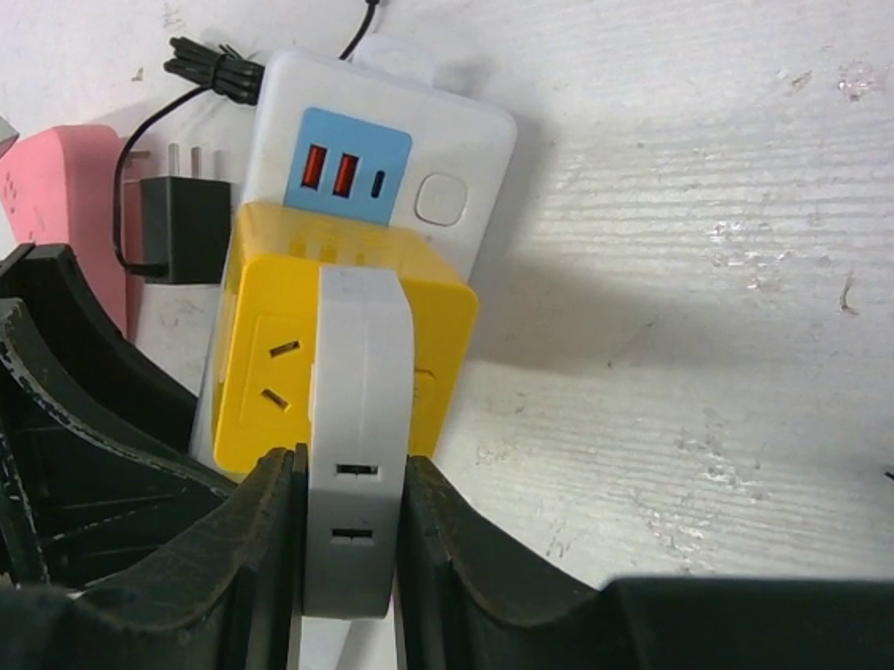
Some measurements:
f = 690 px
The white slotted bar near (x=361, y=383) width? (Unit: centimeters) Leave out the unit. 1.6
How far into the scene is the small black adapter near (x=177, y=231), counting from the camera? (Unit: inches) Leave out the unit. 12.1
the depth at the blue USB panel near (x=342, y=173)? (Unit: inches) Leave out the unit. 8.5
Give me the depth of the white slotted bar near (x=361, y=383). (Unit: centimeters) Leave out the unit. 11.7
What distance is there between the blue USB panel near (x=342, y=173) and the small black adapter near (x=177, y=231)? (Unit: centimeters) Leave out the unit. 12.1
